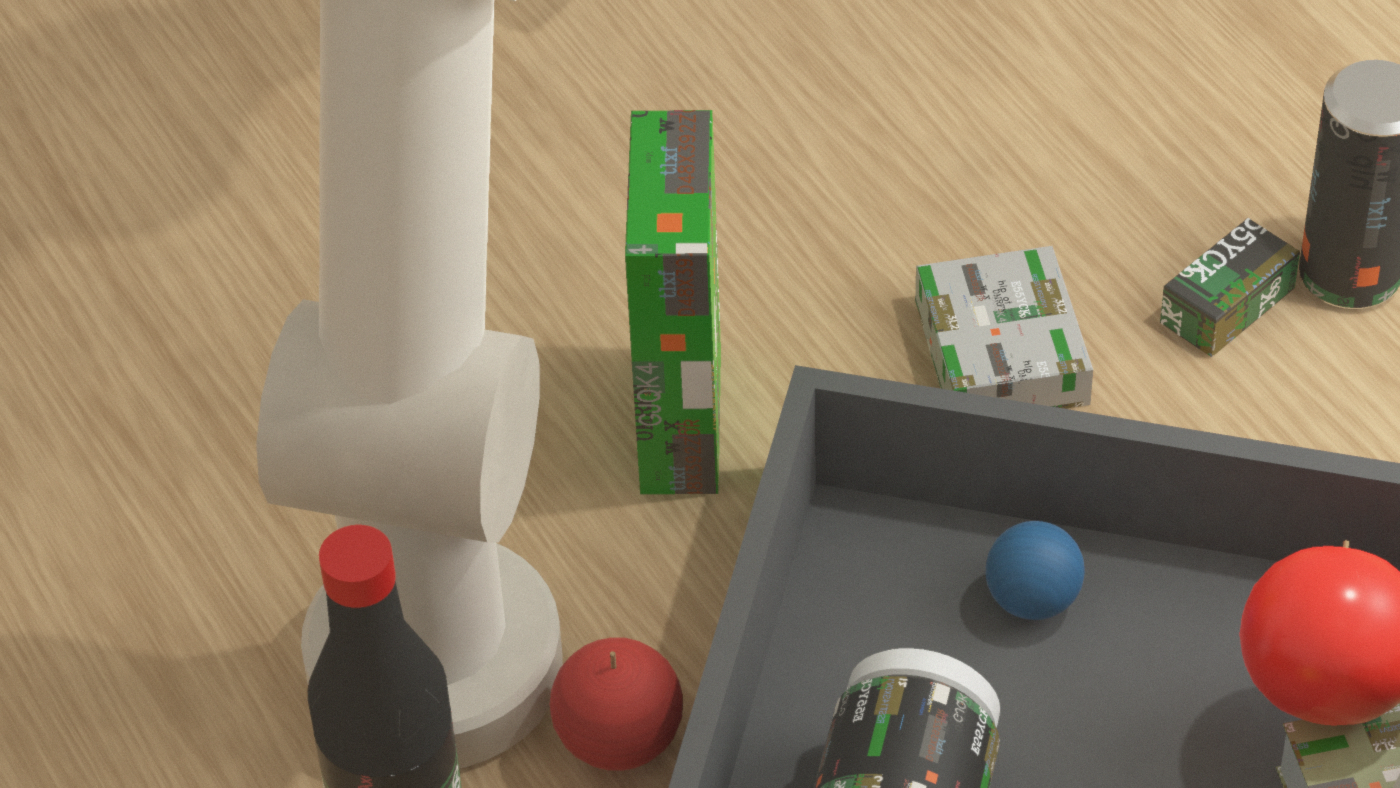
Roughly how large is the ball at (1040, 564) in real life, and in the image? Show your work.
Real span ≈ 4.6 cm
Endpoints: (1000, 605), (1069, 535)
Apparent span = √((1069 − 1000)² + (605 − 535)²) = 98 px
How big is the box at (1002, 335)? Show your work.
Real span ≈ 7.6 cm
Endpoints: (928, 346), (1077, 324)
Apparent span = √((1077 − 928)² + (346 − 324)²) = 151 px
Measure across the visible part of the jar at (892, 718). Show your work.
Real span ≈ 7.5 cm
Endpoints: (832, 718), (998, 718)
Apparent span = 998 − 832 = 166 px
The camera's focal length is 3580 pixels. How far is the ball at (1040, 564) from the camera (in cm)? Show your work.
Depth = focal length × real span / apparent span = 3580 × 4.6 / 98 = 168.0 cm
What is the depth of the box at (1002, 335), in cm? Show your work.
Depth = focal length × real span / apparent span = 3580 × 7.6 / 151 = 180.2 cm
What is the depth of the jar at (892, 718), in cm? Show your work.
Depth = focal length × real span / apparent span = 3580 × 7.5 / 166 = 161.7 cm
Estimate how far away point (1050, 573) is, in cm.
168.4
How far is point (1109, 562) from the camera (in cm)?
173.9
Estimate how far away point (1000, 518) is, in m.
1.759
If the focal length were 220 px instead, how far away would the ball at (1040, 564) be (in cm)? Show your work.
Depth = focal length × real span / apparent span = 220 × 4.6 / 98 = 10.3 cm
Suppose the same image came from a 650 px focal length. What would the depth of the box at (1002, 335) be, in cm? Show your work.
Depth = focal length × real span / apparent span = 650 × 7.6 / 151 = 32.7 cm
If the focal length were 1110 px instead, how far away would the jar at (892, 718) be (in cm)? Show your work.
Depth = focal length × real span / apparent span = 1110 × 7.5 / 166 = 50.2 cm
